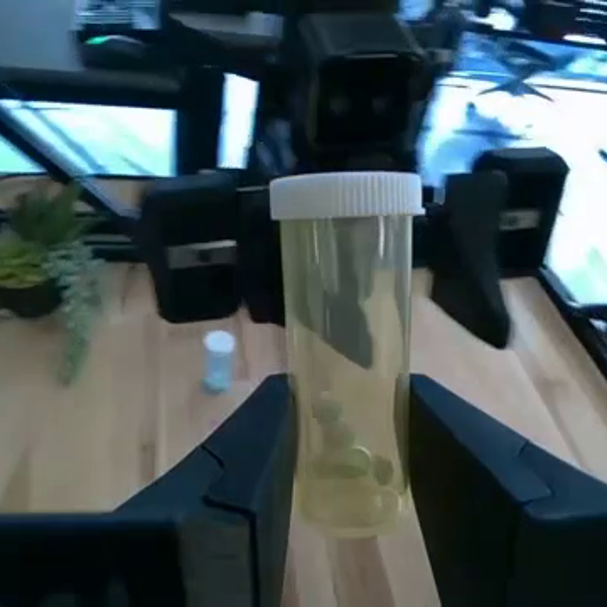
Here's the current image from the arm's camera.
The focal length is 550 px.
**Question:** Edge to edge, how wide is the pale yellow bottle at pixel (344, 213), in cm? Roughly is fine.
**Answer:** Around 2 cm.

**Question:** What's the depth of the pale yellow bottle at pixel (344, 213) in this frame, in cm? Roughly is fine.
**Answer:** Around 9 cm.

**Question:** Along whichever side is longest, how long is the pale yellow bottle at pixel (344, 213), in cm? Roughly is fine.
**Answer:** Around 7 cm.

